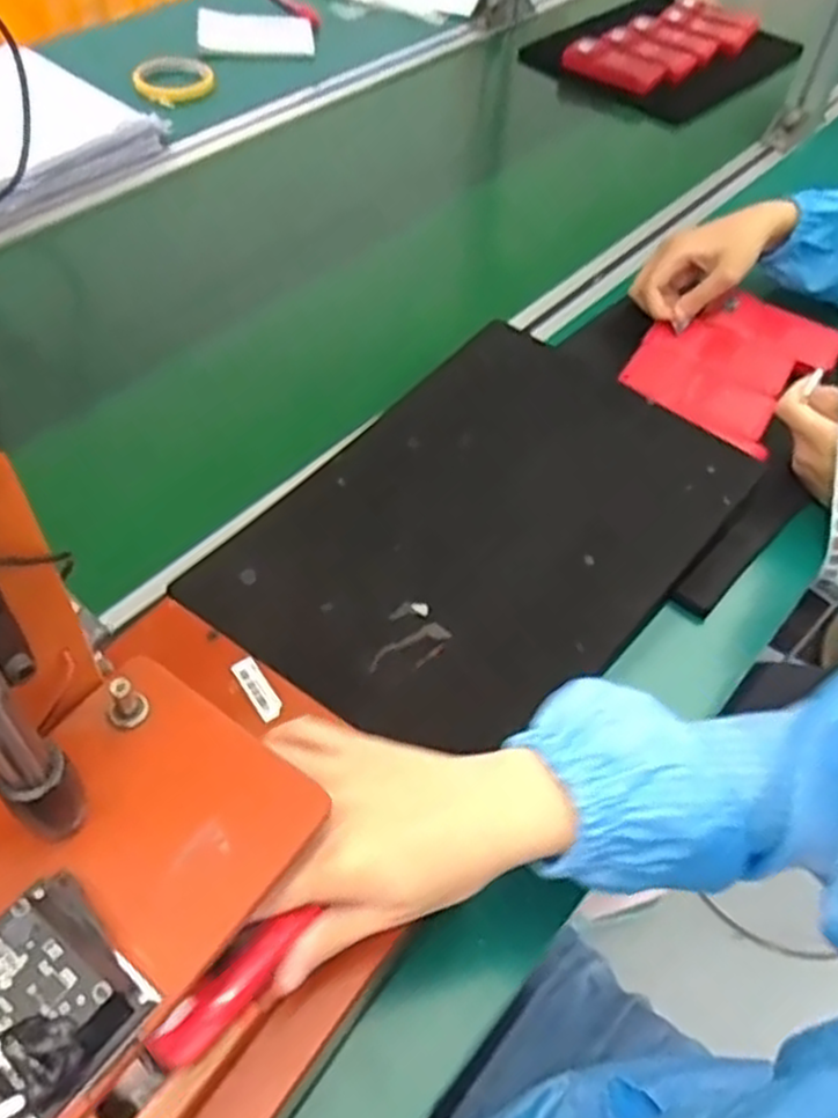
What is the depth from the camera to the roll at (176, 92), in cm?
103.1
